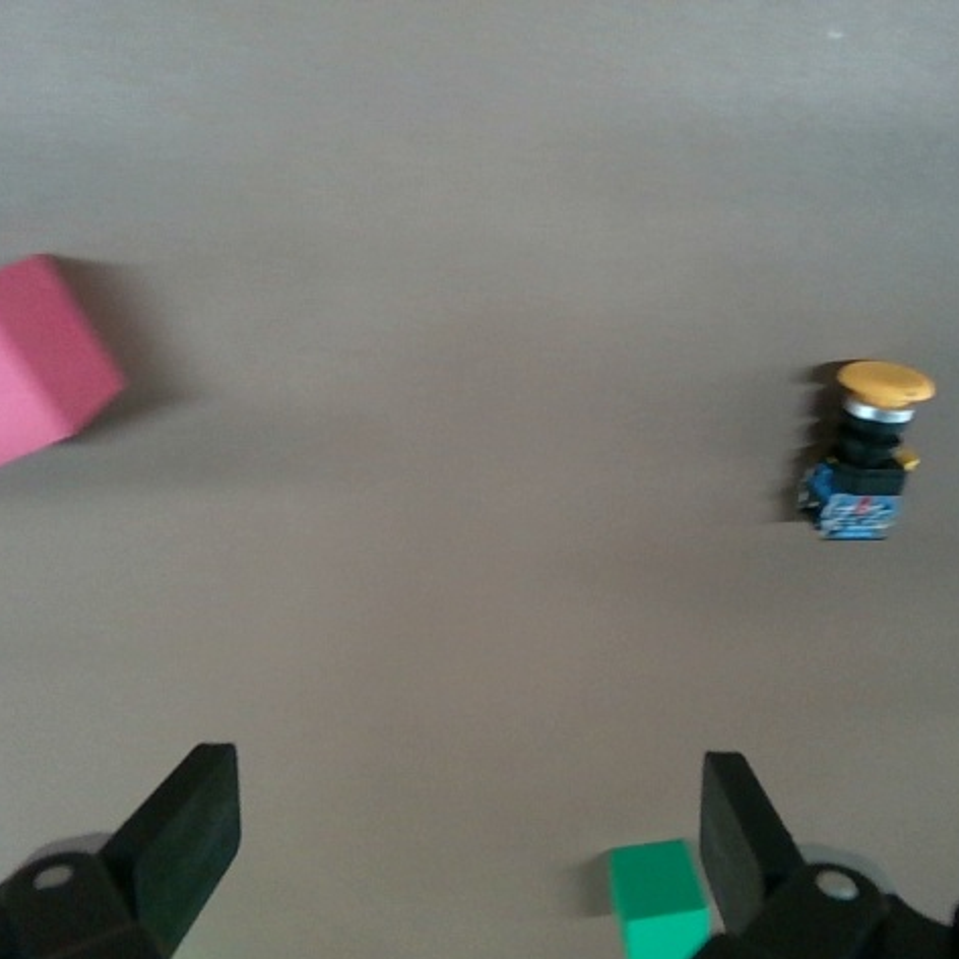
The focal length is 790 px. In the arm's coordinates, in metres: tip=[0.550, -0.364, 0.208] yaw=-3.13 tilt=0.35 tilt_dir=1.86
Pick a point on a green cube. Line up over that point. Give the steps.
Green cube: pixel (661, 909)
Spot straight below the gripper: (449, 439)
Gap right in the image ≈ 0.109 m
Gap up in the image ≈ -0.286 m
Image right, in the arm's axes = (cos(yaw), sin(yaw)) = (cos(-3.13), sin(-3.13)) = (-1.000, -0.012)
Image up, in the arm's axes = (-sin(yaw), cos(yaw)) = (0.012, -1.000)
Move = gap right × image right + gap up × image up = 0.109 × (-1.000, -0.012) + (-0.286) × (0.012, -1.000) = (-0.112, 0.285) m
Goal = tip + move = (0.550, -0.364) + (-0.112, 0.285) = (0.438, -0.079) m
Distance to move = √((-0.112)² + 0.285²) = 0.306 m
Already lined up (within 0.02 m)? 0.306 ≥ 0.02, so no
